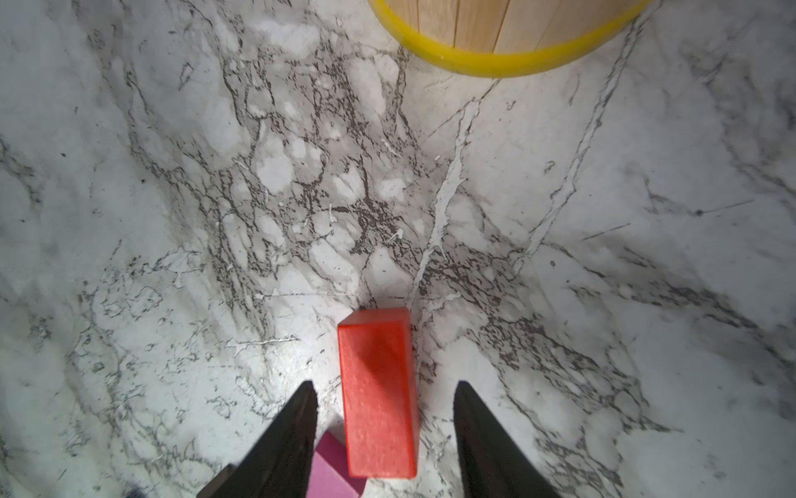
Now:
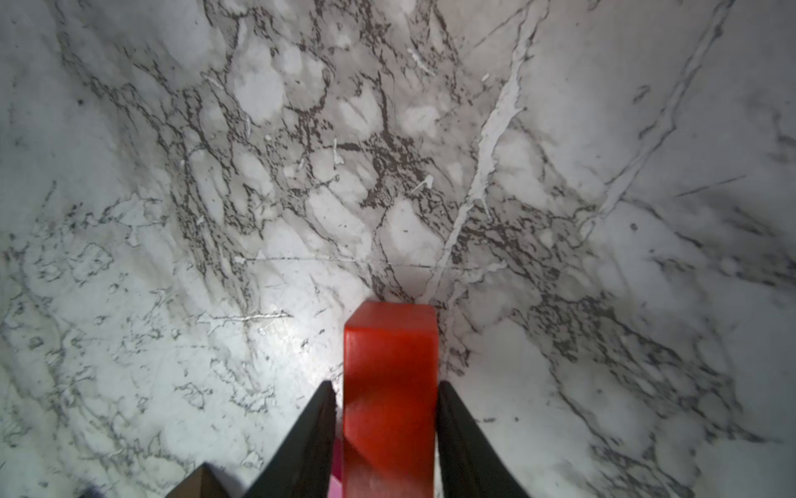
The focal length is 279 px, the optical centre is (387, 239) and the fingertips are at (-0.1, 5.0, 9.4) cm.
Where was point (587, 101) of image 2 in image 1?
[511, 172]
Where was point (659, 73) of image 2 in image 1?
[561, 152]
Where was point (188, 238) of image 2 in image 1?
[220, 280]
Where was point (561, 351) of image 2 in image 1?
[506, 361]
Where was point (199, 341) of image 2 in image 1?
[227, 362]
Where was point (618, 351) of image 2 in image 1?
[550, 360]
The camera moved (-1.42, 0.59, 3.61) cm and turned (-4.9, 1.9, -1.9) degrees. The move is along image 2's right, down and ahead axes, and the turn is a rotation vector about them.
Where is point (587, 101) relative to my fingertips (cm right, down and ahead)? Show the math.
Match in image 1: (511, 172)
Lens distortion: small
With the camera's turn undone = (511, 172) rotated by (4.9, -1.9, 1.9) degrees = (505, 151)
Shift in x = 505 - 587 = -82 px
Pixels from centre = 505 - 387 = 118 px
Depth = (focal length * move right - pixels from centre * move ahead) / shift = (279 * (-1.42) - 118 * 3.61) / (-82) = (-396.18 - 425.98) / (-82) = -822.16 / (-82) = 10.0 cm
Right of the camera: about 7.2 cm
Down from the camera: about -4.7 cm
From the fingertips = (right, down, depth) - fingertips = (7.2, -4.7, 10.0) - (-0.1, 5.0, 9.4) = (7.3, -9.7, 0.6) cm
If I closed now, would that point be between the fingertips? no
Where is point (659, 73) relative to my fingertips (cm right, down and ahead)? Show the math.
Match in image 1: (561, 152)
Lens distortion: small
With the camera's turn undone = (561, 152) rotated by (4.9, -1.9, 1.9) degrees = (557, 133)
Shift in x = 557 - 659 = -102 px
Pixels from centre = 557 - 387 = 170 px
Depth = (focal length * move right - pixels from centre * move ahead) / shift = (279 * (-1.42) - 170 * 3.61) / (-102) = (-396.18 - 613.7) / (-102) = -1009.88 / (-102) = 9.9 cm
Right of the camera: about 9.7 cm
Down from the camera: about -5.5 cm
From the fingertips = (right, down, depth) - fingertips = (9.7, -5.5, 9.9) - (-0.1, 5.0, 9.4) = (9.8, -10.5, 0.5) cm
If I closed now, would that point be between the fingertips? no
